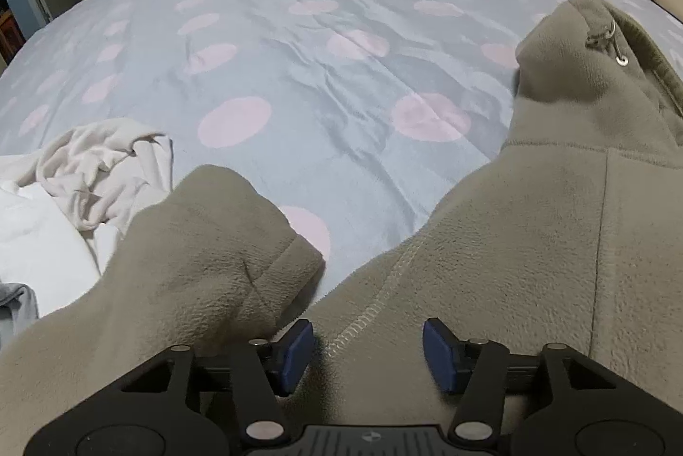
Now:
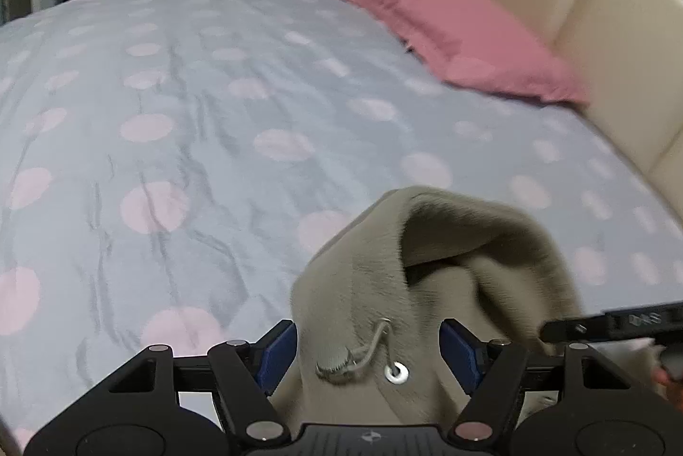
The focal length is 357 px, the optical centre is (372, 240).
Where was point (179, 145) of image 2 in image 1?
[353, 14]
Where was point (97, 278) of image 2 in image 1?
[329, 92]
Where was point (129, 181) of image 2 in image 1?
[323, 37]
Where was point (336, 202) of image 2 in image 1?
[500, 39]
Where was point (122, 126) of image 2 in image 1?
[288, 11]
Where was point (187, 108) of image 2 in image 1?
out of view
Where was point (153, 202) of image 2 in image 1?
[355, 45]
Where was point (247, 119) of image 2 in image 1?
out of view
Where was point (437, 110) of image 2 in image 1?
out of view
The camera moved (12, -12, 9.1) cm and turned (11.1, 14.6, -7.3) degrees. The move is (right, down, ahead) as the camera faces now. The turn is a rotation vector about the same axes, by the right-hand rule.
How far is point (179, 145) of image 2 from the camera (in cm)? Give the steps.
Match in image 1: (353, 14)
Lens distortion: too large to triangulate
Estimated depth ~ 35.5 cm
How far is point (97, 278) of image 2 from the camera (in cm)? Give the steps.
Match in image 1: (329, 92)
Lens distortion: too large to triangulate
Estimated depth ~ 22.9 cm
